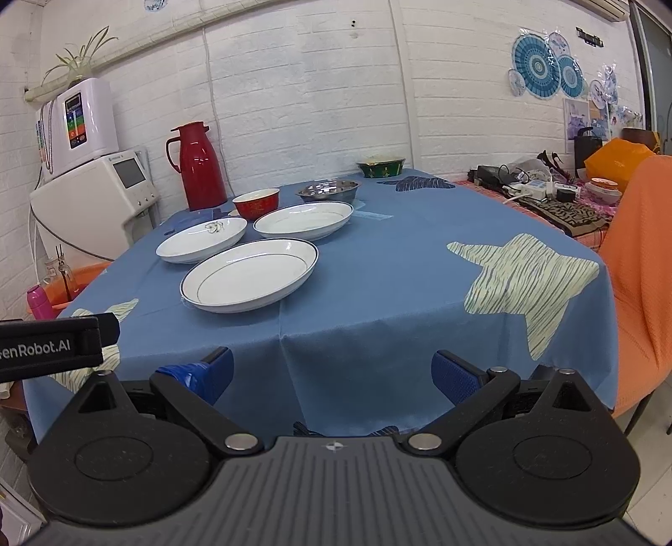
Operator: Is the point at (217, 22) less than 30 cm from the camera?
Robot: nope
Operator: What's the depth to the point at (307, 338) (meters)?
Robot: 0.287 m
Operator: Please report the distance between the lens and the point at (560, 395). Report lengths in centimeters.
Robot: 6.9 cm
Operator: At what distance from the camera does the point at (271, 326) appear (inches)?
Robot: 12.0 in
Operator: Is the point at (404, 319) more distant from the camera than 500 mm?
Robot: nope
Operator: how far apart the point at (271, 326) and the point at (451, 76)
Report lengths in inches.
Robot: 45.2 in
